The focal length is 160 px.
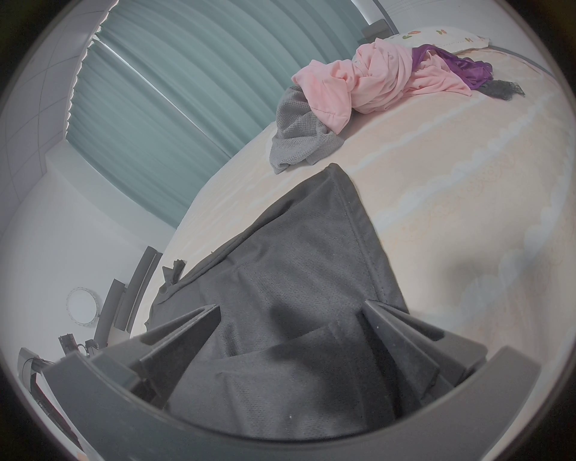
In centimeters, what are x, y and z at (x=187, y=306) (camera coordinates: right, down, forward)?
(-17.2, 13.0, 22.1)

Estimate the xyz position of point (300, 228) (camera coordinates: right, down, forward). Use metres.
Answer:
(0.012, -0.002, 0.143)

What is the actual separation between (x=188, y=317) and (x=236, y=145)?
1573mm

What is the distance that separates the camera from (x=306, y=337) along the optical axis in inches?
3.50

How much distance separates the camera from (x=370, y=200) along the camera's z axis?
0.12 metres

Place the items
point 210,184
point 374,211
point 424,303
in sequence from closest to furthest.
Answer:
1. point 424,303
2. point 374,211
3. point 210,184

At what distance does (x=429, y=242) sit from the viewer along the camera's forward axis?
0.07m

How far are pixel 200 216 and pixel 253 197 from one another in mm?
373

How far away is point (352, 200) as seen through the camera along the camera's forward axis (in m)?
0.12

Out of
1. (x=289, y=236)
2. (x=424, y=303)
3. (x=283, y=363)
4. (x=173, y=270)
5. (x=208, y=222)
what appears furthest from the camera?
(x=208, y=222)

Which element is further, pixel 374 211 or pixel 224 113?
pixel 224 113

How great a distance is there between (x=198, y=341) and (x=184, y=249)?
1.535 ft

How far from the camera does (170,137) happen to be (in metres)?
1.19

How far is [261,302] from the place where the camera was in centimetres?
12.8

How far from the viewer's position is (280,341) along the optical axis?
97mm

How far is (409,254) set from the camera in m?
0.08

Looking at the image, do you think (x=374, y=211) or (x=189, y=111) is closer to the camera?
(x=374, y=211)

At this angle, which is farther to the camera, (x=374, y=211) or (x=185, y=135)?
(x=185, y=135)

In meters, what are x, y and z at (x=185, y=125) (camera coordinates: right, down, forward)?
(-0.960, -0.992, 1.124)

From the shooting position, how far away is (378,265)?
0.09m

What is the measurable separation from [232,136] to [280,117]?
4.397ft

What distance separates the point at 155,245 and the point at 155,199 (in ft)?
2.22
